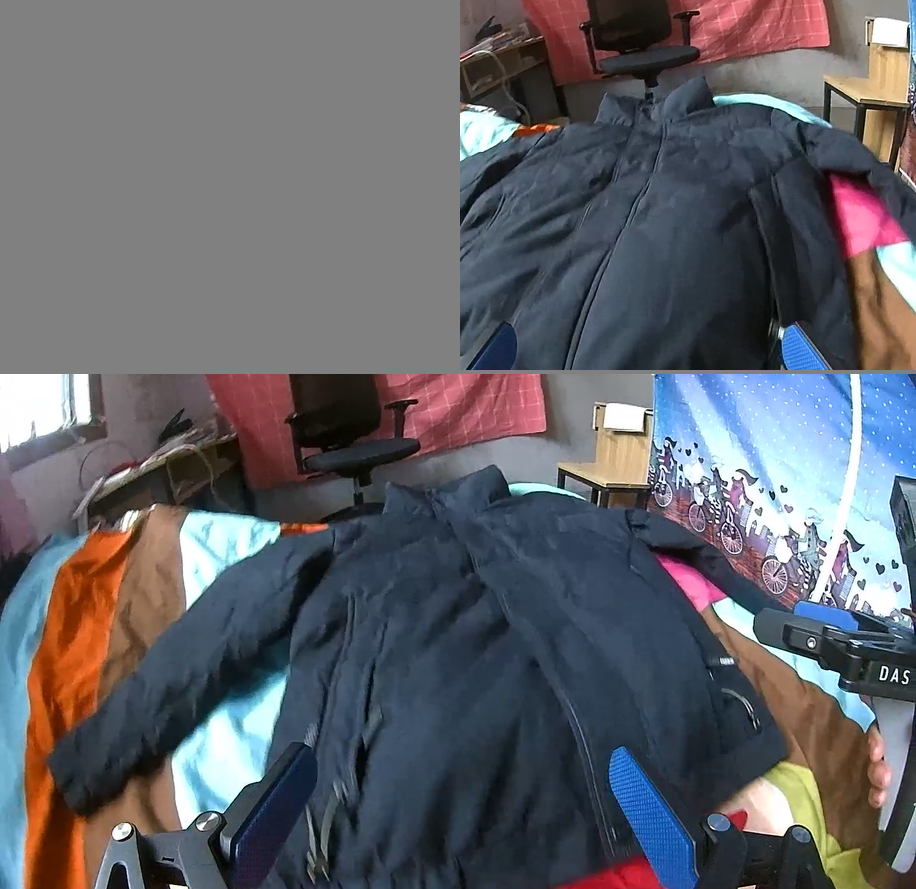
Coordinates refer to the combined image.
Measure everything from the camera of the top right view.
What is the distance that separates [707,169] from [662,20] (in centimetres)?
160.1

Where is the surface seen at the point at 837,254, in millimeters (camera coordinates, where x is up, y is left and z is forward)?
(-66, -155, 298)

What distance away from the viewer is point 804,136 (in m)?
0.422

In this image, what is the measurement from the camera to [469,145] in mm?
572

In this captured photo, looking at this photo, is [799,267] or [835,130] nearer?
[799,267]

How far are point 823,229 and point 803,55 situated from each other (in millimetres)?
1997

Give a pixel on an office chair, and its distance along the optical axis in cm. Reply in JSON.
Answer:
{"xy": [638, 27], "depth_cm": 165.3}

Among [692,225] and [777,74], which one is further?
[777,74]

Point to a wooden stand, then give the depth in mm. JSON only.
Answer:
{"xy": [876, 90], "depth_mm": 1085}

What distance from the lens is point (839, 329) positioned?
0.229 m

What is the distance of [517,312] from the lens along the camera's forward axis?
0.199 meters

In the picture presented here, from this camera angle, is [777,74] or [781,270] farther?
[777,74]

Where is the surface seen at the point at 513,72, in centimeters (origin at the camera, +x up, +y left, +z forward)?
(57.4, 81.2, 130.5)

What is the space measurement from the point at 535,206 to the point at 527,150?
19.7 cm

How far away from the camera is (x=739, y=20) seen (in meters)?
1.818

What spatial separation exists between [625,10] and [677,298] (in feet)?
5.817

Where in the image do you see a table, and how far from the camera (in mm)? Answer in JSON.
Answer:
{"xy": [483, 74], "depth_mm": 1023}

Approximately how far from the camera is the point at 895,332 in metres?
0.224

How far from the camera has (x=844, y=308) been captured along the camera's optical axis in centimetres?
24.7

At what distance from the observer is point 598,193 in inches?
14.94
